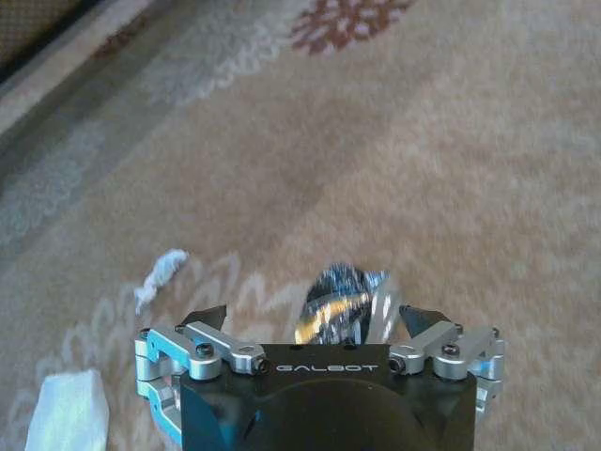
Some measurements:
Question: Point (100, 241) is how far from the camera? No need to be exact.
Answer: About 53 cm from the camera.

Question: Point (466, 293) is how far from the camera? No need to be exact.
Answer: About 28 cm from the camera.

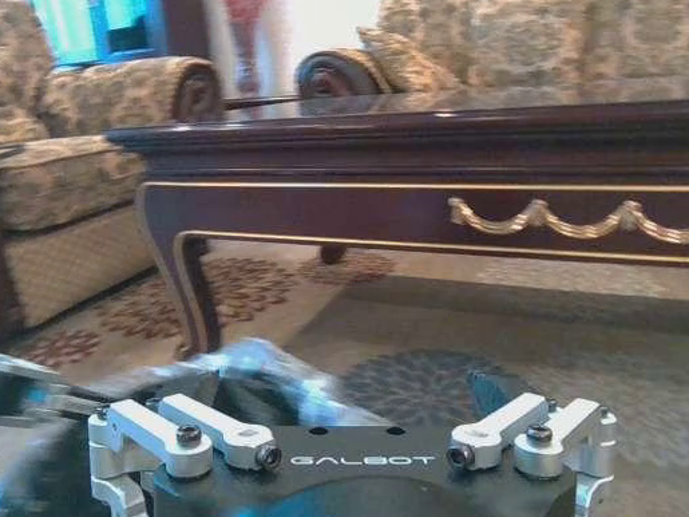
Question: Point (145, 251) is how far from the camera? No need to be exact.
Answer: About 160 cm from the camera.

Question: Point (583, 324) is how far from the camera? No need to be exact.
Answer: About 121 cm from the camera.

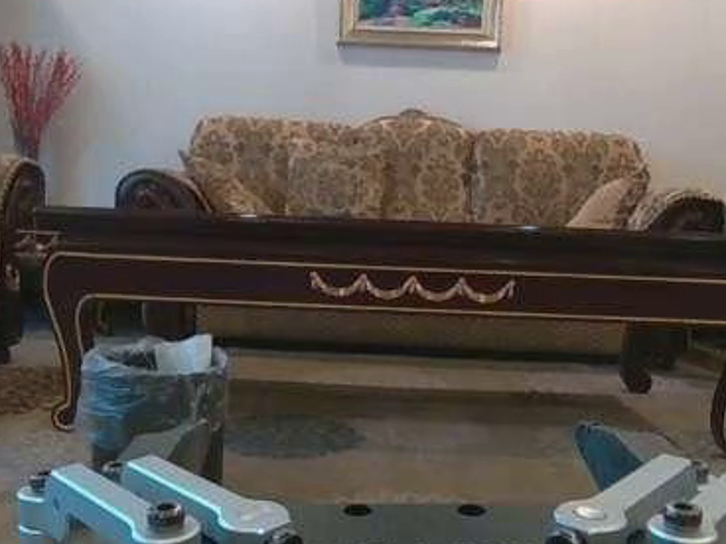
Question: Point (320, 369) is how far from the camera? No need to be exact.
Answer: About 262 cm from the camera.

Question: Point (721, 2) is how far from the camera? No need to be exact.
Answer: About 372 cm from the camera.

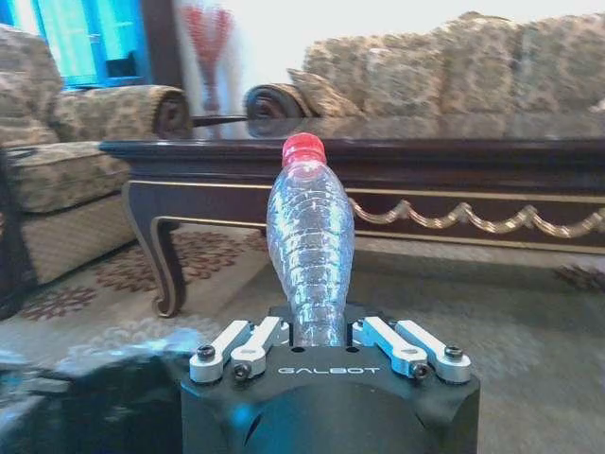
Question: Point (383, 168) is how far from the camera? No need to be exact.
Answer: About 73 cm from the camera.

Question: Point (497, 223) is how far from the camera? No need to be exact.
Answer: About 69 cm from the camera.

